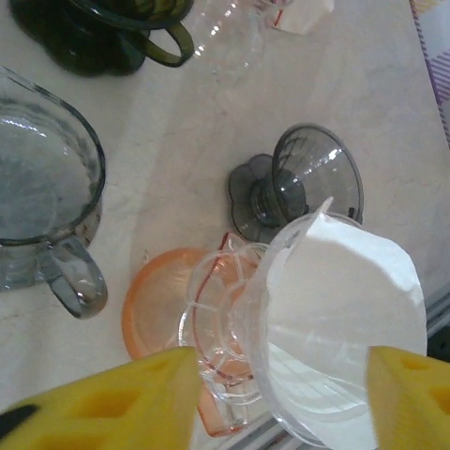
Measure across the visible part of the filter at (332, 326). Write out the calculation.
Real size ~ 9.7 cm
Endpoints: (281, 425), (379, 237)
Size in pixels = sqrt((379 - 281)**2 + (425 - 237)**2) = 212 px
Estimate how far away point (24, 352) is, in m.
0.226
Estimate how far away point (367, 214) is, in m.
0.477
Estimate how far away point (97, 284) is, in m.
0.185
